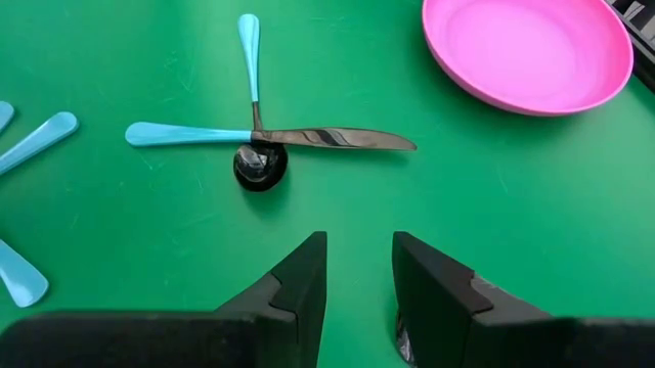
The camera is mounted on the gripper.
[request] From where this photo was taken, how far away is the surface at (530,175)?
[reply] 27.5 centimeters.
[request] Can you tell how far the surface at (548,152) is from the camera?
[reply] 28.5 centimeters.
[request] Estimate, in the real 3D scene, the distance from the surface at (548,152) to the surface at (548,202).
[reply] 4.9 centimeters.
